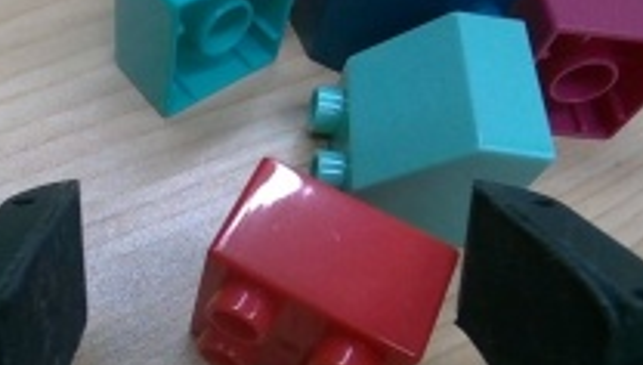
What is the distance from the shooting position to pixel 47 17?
0.472 feet

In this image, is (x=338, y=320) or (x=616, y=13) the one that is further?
(x=616, y=13)

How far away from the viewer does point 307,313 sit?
0.092 metres

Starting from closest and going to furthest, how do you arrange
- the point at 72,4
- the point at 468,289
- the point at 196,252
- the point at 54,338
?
the point at 54,338, the point at 468,289, the point at 196,252, the point at 72,4

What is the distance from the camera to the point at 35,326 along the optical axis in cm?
7.1

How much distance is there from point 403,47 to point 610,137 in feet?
0.204

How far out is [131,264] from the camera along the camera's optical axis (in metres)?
0.119

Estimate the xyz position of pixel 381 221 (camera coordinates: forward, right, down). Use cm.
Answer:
(9.9, 0.8, 0.6)

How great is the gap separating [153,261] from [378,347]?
0.049 m

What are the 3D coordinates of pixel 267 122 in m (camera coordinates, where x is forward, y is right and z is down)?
(0.144, -0.012, -0.013)

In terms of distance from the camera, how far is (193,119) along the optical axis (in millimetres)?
139

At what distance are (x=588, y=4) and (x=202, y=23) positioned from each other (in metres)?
0.074

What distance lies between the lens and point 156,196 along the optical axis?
0.418ft

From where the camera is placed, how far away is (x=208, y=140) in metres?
0.137

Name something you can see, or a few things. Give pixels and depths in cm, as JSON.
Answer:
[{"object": "magenta brick", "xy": [607, 32], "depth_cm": 13.5}, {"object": "light teal brick", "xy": [443, 106], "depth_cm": 11.9}, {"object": "red brick", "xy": [326, 286], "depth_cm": 9.2}]

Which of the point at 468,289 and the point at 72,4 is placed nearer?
the point at 468,289

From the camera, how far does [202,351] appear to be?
106mm

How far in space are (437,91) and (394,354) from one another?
5.0 cm
